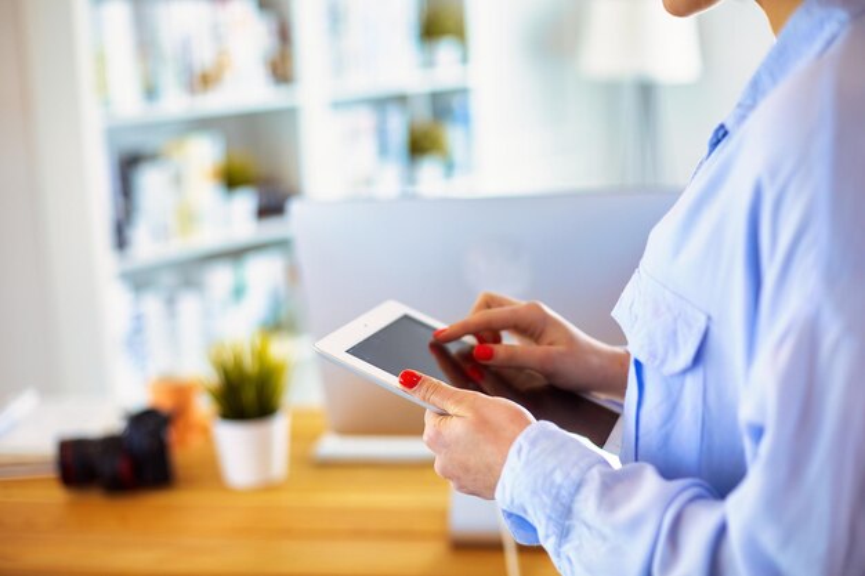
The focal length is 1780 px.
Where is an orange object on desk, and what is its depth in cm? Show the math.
Location: (180, 408)
Edge pixels: (166, 377), (195, 441)
Apparent span = √((195 - 166)² + (441 - 377)²) = 70 px
Real span ≈ 8.7 cm
Depth = focal length · real span / apparent span = 1780 · 8.7 / 70 = 221.2 cm
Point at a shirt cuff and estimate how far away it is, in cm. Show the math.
Location: (543, 481)
Edge pixels: (518, 542), (563, 430)
Apparent span = √((563 - 518)² + (542 - 430)²) = 121 px
Real span ≈ 9.2 cm
Depth = focal length · real span / apparent span = 1780 · 9.2 / 121 = 135.3 cm
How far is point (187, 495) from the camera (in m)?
2.047
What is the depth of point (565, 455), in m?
1.351
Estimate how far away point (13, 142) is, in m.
2.694
